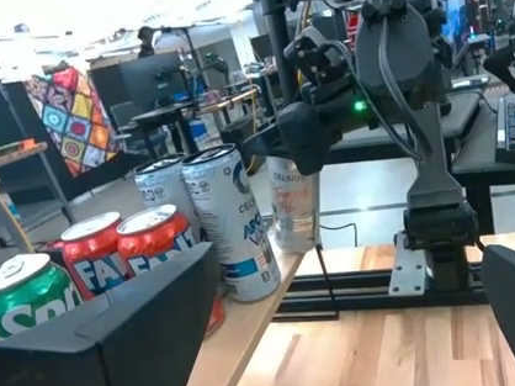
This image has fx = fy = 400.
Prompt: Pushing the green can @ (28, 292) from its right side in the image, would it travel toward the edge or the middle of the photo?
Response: the edge

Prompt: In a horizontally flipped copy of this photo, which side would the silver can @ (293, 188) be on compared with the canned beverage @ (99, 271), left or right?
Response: left

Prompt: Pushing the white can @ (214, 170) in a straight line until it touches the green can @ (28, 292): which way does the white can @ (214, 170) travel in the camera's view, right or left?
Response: left

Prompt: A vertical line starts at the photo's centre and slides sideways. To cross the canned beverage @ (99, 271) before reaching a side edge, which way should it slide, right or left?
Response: left

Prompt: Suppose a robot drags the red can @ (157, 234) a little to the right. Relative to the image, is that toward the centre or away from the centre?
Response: toward the centre

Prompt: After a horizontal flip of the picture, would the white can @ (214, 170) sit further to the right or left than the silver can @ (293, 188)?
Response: right

